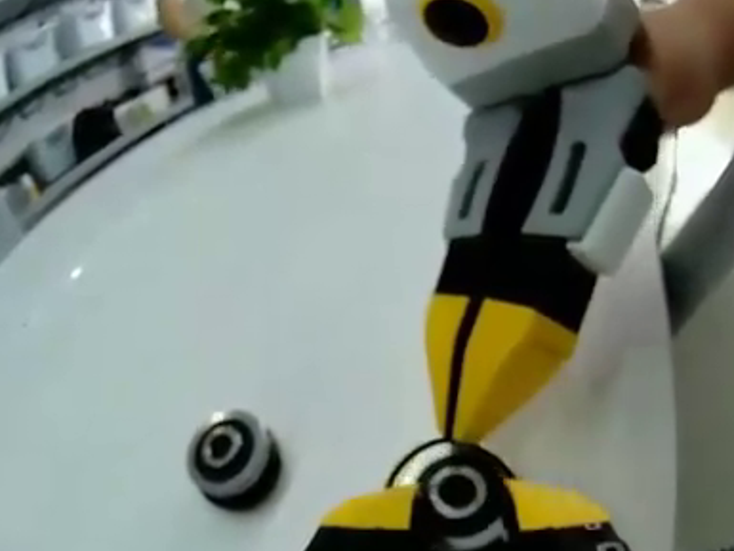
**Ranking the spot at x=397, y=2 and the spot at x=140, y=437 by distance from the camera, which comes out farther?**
The spot at x=140, y=437

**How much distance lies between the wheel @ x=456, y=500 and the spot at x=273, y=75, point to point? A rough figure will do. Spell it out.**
Eighty centimetres

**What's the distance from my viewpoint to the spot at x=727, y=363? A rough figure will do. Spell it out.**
Eighty-four centimetres

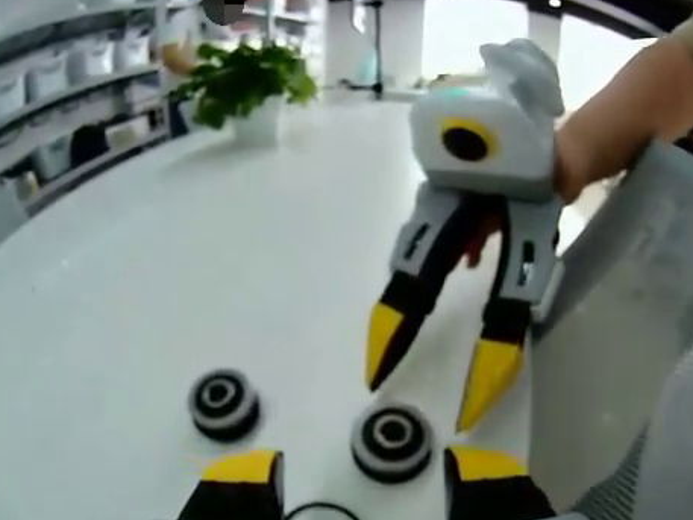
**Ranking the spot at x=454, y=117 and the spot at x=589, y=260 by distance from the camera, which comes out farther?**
The spot at x=589, y=260

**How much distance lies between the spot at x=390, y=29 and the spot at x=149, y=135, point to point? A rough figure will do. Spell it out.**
Four hundred twenty-one centimetres

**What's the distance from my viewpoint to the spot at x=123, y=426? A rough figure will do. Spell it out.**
Sixteen centimetres

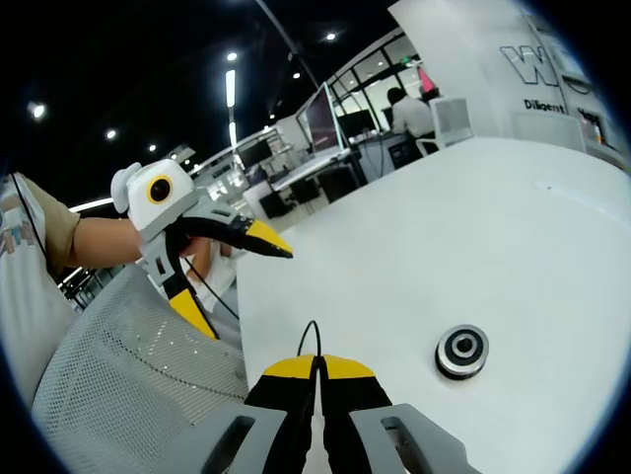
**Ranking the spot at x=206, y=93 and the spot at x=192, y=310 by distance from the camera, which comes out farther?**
The spot at x=206, y=93

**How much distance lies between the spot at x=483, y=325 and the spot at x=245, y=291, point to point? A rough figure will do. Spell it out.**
Thirty-five centimetres

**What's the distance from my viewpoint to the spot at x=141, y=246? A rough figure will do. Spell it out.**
Sixteen centimetres

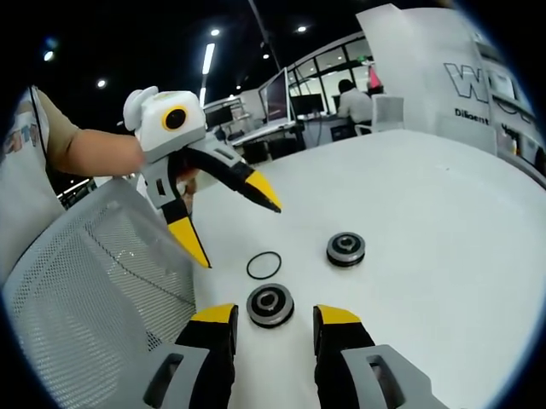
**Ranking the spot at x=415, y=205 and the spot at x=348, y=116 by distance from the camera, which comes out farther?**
The spot at x=348, y=116

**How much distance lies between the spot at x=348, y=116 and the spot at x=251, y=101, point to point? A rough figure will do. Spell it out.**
Three hundred forty-two centimetres

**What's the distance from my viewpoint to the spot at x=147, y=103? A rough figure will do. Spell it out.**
Twelve centimetres

